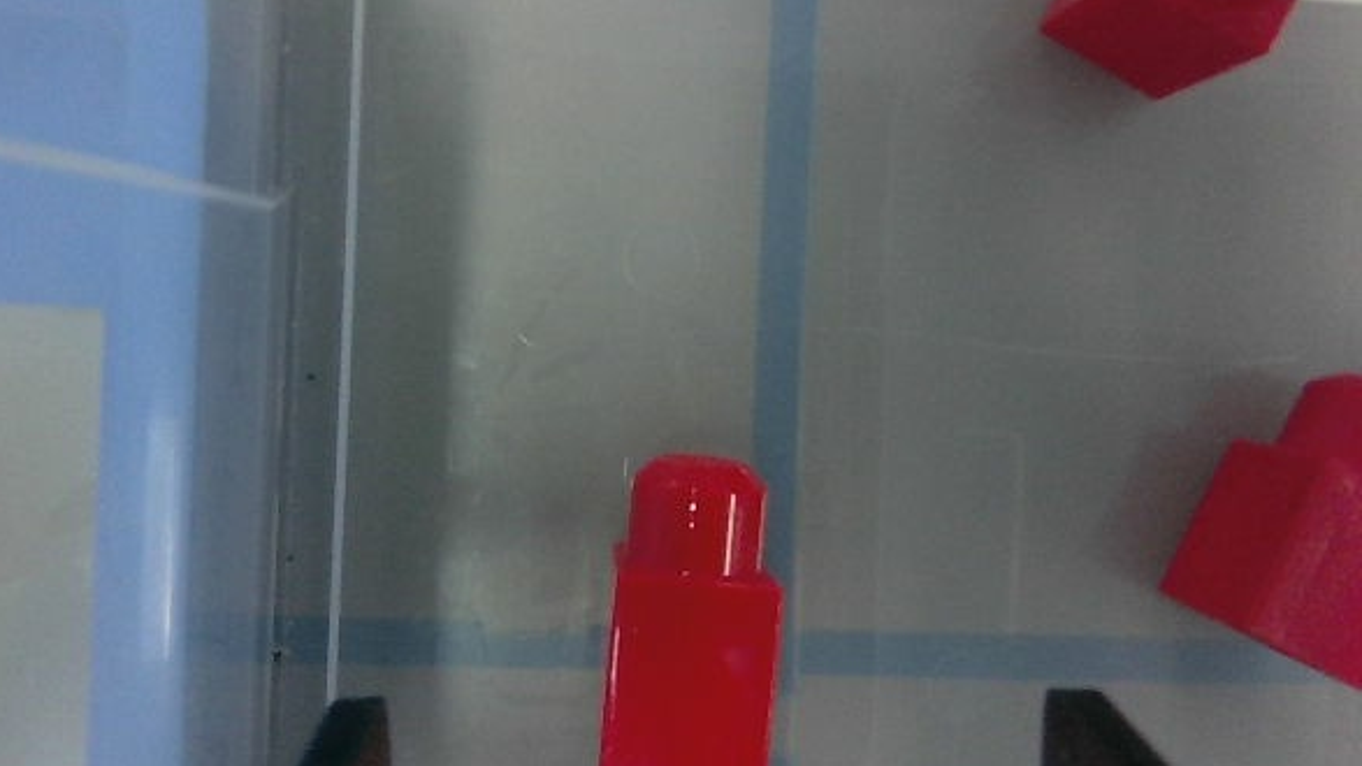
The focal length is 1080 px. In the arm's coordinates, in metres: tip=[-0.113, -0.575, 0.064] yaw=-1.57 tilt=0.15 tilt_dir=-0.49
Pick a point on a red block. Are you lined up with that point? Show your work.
Red block: at (690, 637)
Where the gripper would land: (685, 658)
Error right in the image ≈ 0.001 m
Error up in the image ≈ 0.004 m
Image right, in the arm's axes = (cos(yaw), sin(yaw)) = (cos(-1.57), sin(-1.57)) = (0.001, -1.000)
Image up, in the arm's axes = (-sin(yaw), cos(yaw)) = (1.000, 0.001)
Move = error right × image right + error up × image up = 0.001 × (0.001, -1.000) + 0.004 × (1.000, 0.001) = (0.004, -0.001) m
New position = tip + move = (-0.113, -0.575) + (0.004, -0.001) = (-0.109, -0.576) m
Length of the move = √(0.004² + (-0.001)²) = 0.004 m
Lined up (within 0.02 m)? 0.004 < 0.02, so yes
